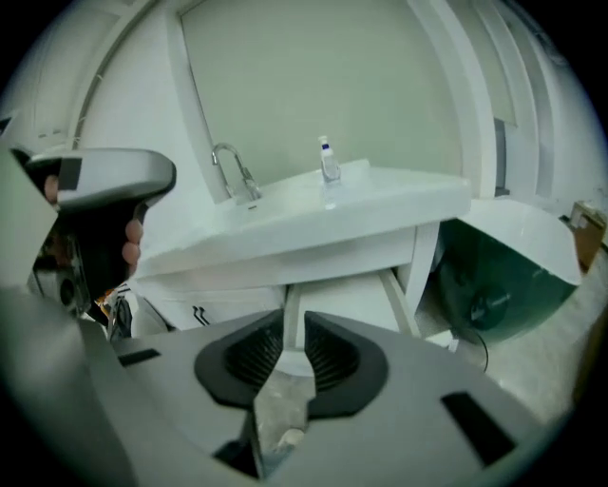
Looking at this photo, what's the depth of the surface at (262, 114) (inches)? -> 22.4
Looking at this photo, what's the depth of the surface at (261, 122) (inches)? -> 23.2
Looking at this photo, what's the depth of the surface at (227, 201) (inches)? -> 26.0
Looking at this photo, what's the depth of the surface at (330, 210) (inches)? -> 6.3
Looking at this photo, what's the depth of the surface at (242, 187) (inches)? -> 21.9
Looking at this photo, what's the depth of the surface at (192, 259) (inches)? -> 8.8
Along the viewing direction, how far away is the surface at (332, 225) (inches)? -> 6.7
